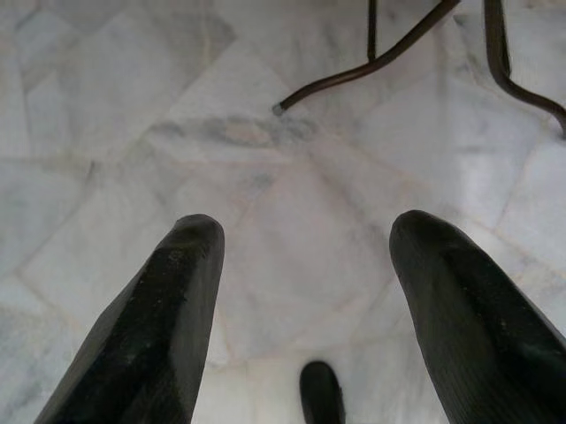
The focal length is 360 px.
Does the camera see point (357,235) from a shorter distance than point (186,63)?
yes
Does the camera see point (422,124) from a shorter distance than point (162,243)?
no
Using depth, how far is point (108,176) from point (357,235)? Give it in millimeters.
Roughly 557 millimeters in a straight line.
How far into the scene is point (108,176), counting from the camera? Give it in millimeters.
Roughly 798 millimeters from the viewpoint.
